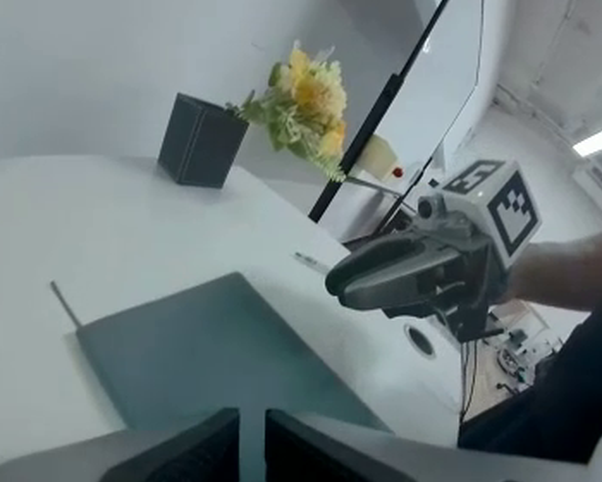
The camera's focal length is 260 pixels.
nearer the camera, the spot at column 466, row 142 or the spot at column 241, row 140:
the spot at column 241, row 140
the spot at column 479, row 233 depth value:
20.6 cm
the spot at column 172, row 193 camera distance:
34.1 cm
